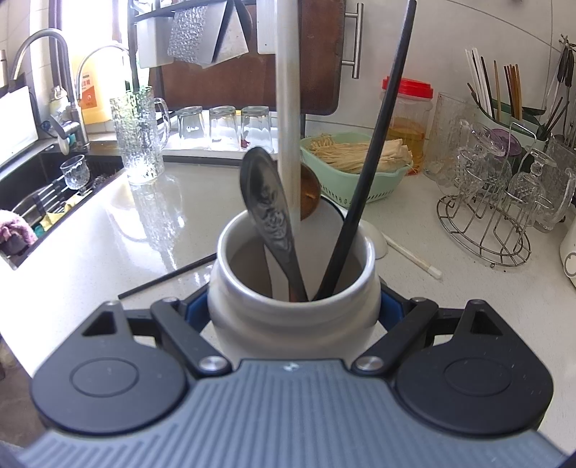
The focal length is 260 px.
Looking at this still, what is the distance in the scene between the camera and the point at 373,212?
1.157 feet

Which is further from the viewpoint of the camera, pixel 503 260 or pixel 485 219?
pixel 485 219

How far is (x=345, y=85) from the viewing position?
47.3 centimetres

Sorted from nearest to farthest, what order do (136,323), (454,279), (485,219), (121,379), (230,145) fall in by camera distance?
(121,379)
(136,323)
(454,279)
(485,219)
(230,145)

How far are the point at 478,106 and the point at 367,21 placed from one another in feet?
0.844

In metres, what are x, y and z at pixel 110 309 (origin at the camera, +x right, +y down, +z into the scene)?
(-0.062, 0.030, 0.072)

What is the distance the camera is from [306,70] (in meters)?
0.417

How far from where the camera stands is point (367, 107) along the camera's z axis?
0.495 meters

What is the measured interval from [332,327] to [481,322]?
55mm

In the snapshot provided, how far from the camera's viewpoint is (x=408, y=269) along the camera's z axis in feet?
0.881

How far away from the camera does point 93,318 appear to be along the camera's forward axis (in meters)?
0.066

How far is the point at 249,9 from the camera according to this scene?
307 millimetres

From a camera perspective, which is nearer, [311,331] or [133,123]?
[311,331]

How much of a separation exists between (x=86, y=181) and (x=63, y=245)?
1.008ft

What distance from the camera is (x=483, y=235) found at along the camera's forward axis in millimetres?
288

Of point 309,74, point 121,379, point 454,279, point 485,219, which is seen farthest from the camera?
point 309,74

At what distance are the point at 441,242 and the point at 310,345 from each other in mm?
289

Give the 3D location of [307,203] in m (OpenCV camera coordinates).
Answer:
(0.007, -0.007, 0.111)

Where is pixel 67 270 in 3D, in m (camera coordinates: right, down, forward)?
(-0.285, 0.062, 0.245)

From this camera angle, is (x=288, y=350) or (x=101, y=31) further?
(x=101, y=31)

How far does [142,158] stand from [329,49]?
378mm

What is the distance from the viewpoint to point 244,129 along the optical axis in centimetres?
46.6

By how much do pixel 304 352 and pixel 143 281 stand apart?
23.0cm
